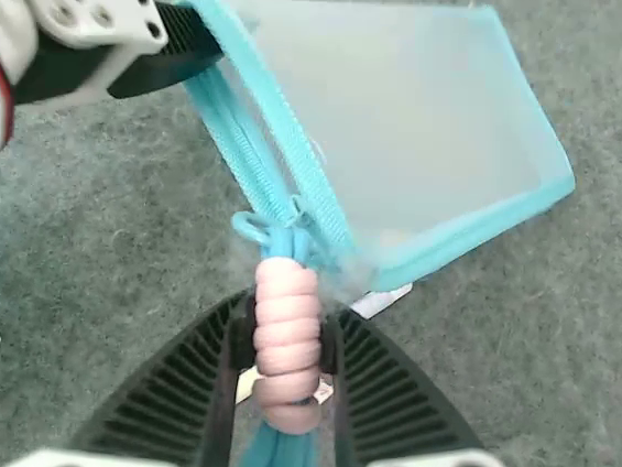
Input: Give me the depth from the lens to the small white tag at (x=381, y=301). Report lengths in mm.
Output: 291 mm
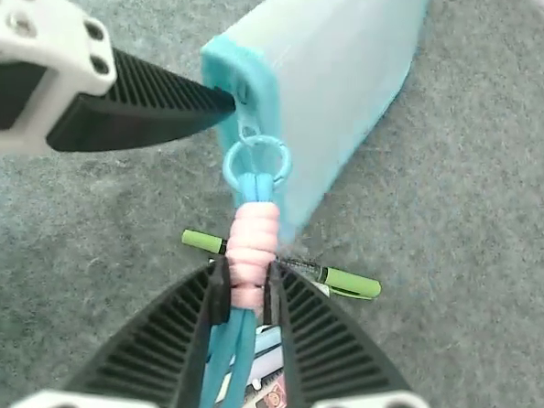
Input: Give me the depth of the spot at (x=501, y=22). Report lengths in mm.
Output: 382 mm
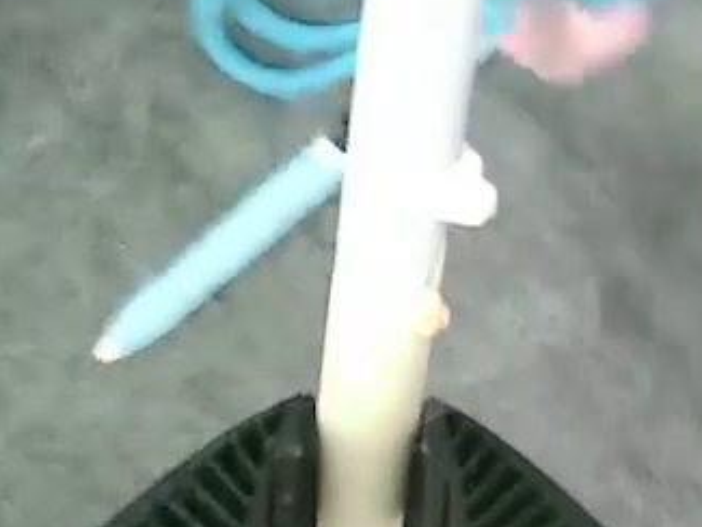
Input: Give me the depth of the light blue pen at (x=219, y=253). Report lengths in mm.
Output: 225 mm
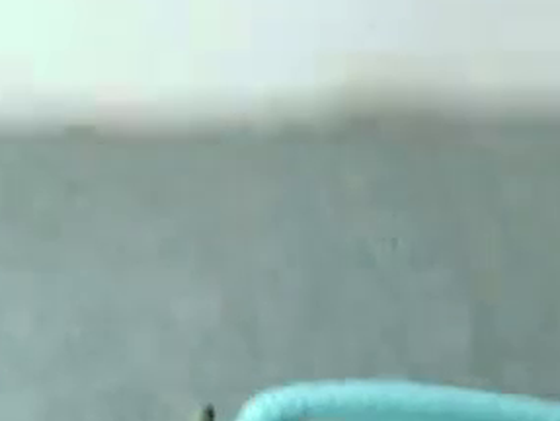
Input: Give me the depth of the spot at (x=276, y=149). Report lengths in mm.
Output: 440 mm
